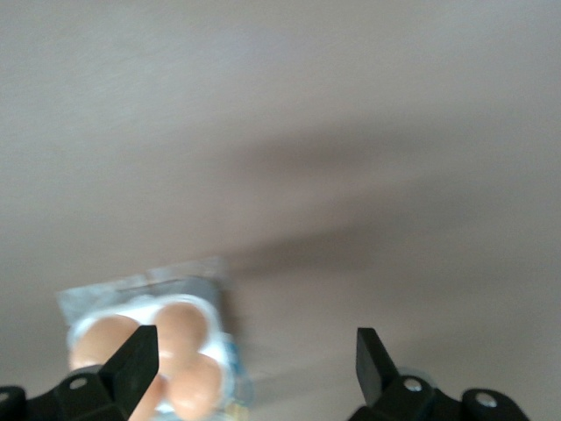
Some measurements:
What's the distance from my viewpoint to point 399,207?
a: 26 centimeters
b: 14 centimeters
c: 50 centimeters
a
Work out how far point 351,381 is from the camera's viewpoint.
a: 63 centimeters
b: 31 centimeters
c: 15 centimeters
b
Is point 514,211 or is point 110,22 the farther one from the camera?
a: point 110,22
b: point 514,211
b
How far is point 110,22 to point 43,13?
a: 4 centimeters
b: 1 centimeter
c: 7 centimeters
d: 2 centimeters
a
